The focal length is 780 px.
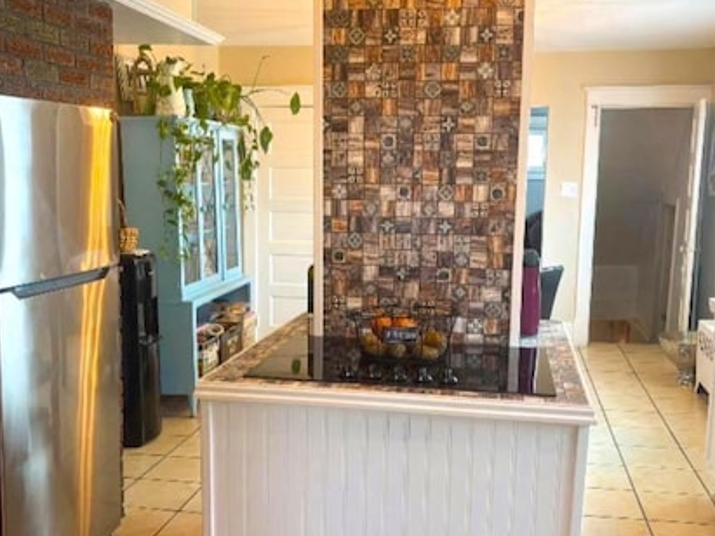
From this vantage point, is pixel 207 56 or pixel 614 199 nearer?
pixel 207 56

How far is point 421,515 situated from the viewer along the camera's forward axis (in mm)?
1846

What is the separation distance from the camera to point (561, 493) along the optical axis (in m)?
1.79

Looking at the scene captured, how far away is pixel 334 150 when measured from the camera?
2368 mm

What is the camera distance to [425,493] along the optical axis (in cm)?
184

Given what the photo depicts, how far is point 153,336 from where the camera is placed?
13.4ft

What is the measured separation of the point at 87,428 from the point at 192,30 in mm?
1958

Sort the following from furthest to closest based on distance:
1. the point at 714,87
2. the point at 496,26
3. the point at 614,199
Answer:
the point at 614,199 > the point at 714,87 > the point at 496,26

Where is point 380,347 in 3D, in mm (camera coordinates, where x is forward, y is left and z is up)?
(2138, -62, -217)

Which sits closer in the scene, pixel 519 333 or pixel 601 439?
pixel 519 333

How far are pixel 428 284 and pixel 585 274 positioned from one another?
436 centimetres

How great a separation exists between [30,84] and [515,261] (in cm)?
175

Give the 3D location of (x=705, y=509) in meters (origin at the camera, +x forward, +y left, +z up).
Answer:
(3.41, -1.51, -1.05)

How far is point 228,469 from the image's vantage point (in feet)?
6.32

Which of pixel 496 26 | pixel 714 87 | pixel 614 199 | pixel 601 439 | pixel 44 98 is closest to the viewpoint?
pixel 496 26

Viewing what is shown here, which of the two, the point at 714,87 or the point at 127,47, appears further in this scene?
the point at 714,87

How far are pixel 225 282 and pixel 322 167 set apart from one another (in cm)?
269

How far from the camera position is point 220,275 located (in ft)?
16.0

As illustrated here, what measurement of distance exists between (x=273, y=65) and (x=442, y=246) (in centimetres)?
437

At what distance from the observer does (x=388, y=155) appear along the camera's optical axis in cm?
233

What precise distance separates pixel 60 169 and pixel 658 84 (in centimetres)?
504

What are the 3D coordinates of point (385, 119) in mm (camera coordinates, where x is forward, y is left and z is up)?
(2321, -81, 436)

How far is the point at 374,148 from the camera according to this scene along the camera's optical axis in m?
2.34
